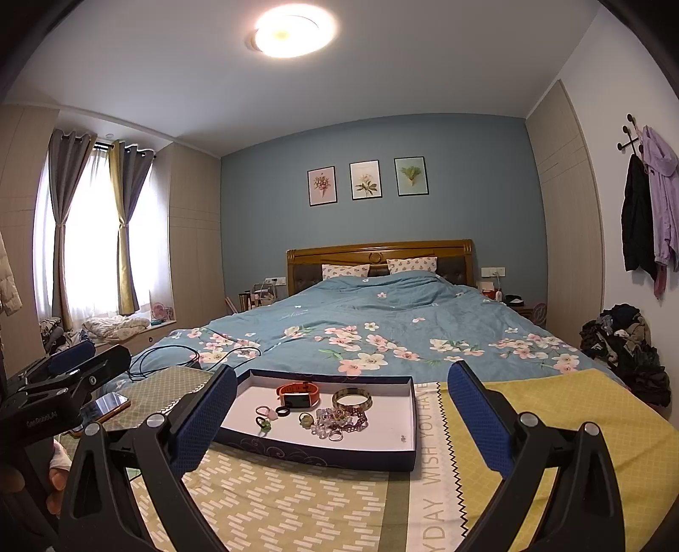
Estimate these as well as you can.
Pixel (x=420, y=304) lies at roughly 170cm from the camera.
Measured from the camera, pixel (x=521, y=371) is 55cm away.
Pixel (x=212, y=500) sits 18cm from the camera.
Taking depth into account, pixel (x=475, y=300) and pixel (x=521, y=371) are 99cm apart.
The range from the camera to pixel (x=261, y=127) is 232cm.
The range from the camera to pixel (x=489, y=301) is 140cm.
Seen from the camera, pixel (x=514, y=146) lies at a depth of 195cm.
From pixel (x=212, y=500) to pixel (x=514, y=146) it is 316cm.
